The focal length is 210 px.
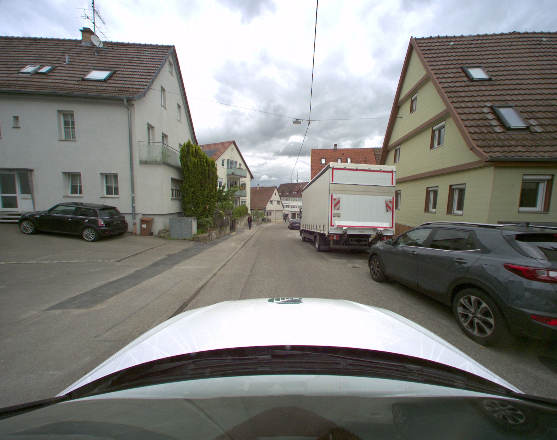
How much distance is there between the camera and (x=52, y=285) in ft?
14.8

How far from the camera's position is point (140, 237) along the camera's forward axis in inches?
398

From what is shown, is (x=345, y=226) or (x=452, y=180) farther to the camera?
(x=452, y=180)

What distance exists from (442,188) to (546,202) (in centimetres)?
285

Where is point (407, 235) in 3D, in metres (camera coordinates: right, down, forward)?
(2.68, 0.36, 4.46)

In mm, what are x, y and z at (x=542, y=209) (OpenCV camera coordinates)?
(8234, -283, 6591)

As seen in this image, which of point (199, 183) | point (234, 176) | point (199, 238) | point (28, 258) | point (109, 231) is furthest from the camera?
point (234, 176)

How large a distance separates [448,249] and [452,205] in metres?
6.68

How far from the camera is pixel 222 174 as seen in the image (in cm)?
2814

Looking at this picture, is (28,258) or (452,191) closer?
(28,258)

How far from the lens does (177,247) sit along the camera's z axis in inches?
359

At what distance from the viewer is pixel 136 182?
1042 centimetres

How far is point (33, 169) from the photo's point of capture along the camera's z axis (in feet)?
32.8

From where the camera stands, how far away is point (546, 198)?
6478mm

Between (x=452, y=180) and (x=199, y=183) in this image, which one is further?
(x=199, y=183)

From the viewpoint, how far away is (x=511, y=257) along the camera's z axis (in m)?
2.44

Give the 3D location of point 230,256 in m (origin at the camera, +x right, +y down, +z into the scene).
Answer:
(-2.08, 1.50, 8.39)

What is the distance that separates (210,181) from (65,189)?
684cm

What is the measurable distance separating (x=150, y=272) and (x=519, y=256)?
7.10m

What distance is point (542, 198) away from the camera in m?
6.59

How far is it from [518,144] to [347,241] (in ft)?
20.9

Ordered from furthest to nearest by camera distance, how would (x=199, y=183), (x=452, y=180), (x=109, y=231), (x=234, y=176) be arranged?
(x=234, y=176)
(x=199, y=183)
(x=109, y=231)
(x=452, y=180)

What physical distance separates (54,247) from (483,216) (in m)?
14.7
